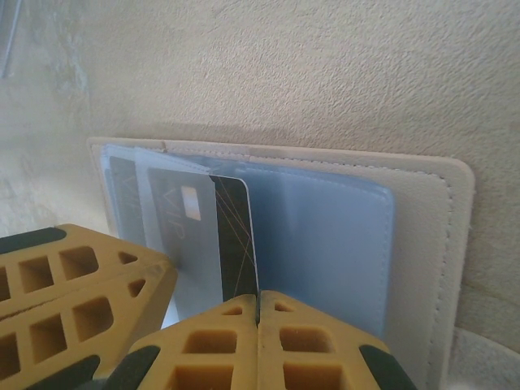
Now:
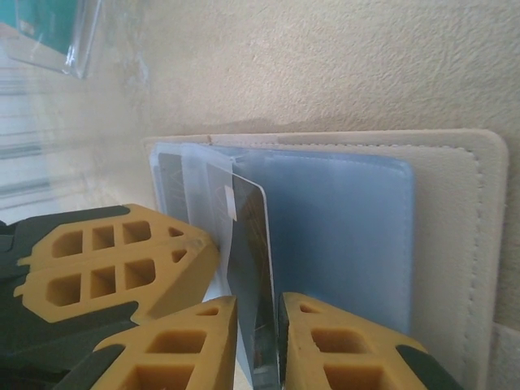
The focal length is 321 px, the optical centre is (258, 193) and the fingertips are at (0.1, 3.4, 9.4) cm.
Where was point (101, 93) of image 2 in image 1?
[29, 95]
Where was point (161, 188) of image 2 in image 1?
[113, 194]
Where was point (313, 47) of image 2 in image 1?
[266, 71]
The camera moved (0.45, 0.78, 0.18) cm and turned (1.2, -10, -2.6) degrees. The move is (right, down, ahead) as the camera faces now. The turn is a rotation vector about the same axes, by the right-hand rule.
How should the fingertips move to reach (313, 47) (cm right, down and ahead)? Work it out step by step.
In image 1: (266, 71)
Lens distortion: small
With the camera's turn undone = (266, 71) rotated by (-1.2, 10, 2.6) degrees = (328, 78)
Parallax in y = 78 - 47 = 31 px
Pixels from centre = 78 - 193 = -115 px
Depth = (focal length * move down - pixels from centre * move ahead) / parallax = (321 * 0.78 - (-115) * 0.18) / 31 = (250.38 - (-20.7)) / 31 = 271.08 / 31 = 8.7 cm
Right of the camera = (x - centre x) * depth / focal length = (313 - 258) * 8.7 / 321 = 1.5 cm
Down from the camera = (y - centre y) * depth / focal length = (47 - 193) * 8.7 / 321 = -4.0 cm
From the fingertips = (right, down, depth) - fingertips = (1.5, -4.0, 8.7) - (0.1, 3.4, 9.4) = (1.4, -7.4, -0.7) cm
Would closing now pinch that exact spot? no
